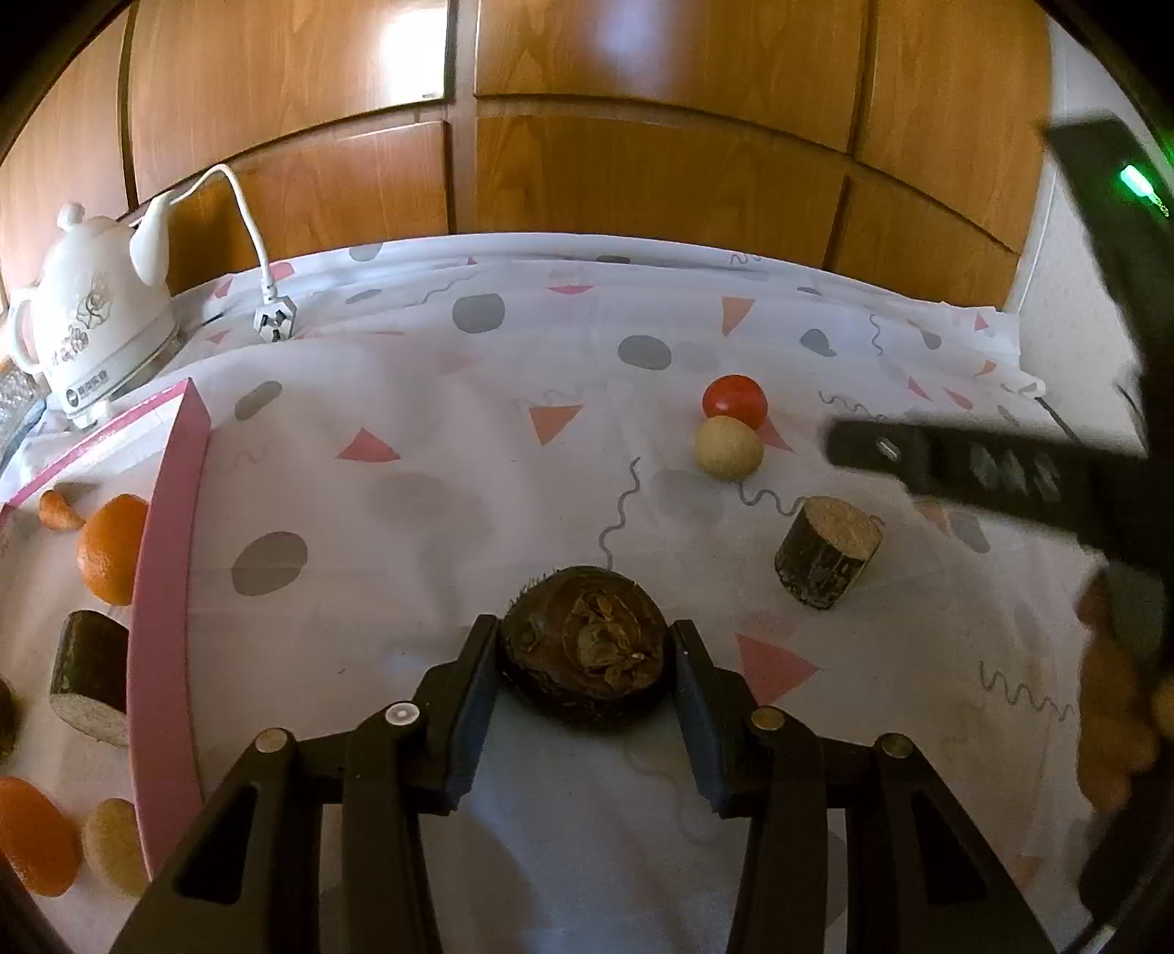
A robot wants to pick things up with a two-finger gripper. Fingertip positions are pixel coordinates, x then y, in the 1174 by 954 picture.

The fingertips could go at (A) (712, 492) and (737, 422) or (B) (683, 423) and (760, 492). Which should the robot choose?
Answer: B

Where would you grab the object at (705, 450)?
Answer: [[664, 431], [787, 476]]

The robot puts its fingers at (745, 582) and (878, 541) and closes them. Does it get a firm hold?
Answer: Yes

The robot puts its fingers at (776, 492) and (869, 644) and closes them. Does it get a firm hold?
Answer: Yes

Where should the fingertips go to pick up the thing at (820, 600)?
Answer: [[762, 517], [875, 602]]

